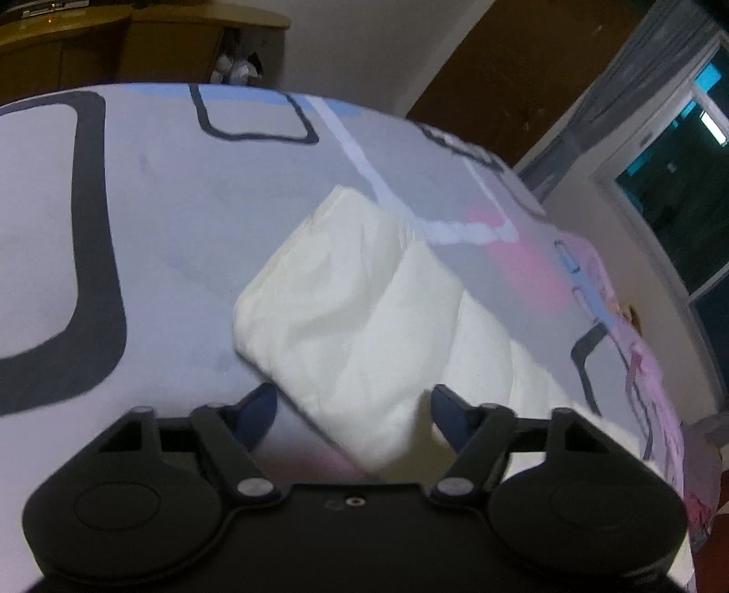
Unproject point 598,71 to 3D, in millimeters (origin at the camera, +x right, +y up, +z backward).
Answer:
(1303, 1288, -1128)

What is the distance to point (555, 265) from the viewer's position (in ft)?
1.437

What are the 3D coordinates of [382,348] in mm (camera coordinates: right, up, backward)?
(12, -18, -160)

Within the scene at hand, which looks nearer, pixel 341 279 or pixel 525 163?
pixel 341 279

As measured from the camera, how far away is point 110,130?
165mm

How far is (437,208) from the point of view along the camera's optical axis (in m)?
0.309

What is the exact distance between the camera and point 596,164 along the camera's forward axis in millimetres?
1352

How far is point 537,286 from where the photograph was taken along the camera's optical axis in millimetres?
358

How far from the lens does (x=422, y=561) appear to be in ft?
0.137

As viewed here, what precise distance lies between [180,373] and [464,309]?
169mm

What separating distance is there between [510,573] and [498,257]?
0.334 metres

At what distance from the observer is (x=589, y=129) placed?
1205 millimetres

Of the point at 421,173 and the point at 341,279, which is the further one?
the point at 421,173

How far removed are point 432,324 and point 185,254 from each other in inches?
5.32

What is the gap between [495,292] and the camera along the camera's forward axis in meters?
0.291

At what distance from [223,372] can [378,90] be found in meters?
2.493

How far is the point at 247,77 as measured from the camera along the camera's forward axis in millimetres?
1207

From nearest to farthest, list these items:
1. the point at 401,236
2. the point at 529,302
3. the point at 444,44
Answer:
1. the point at 401,236
2. the point at 529,302
3. the point at 444,44

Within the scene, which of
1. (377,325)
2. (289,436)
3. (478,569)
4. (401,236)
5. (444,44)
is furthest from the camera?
(444,44)

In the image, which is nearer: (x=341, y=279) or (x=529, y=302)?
(x=341, y=279)

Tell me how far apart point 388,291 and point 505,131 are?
6.459ft

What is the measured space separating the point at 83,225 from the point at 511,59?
2226mm

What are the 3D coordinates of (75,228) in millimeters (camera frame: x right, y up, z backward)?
(-145, 42, -126)
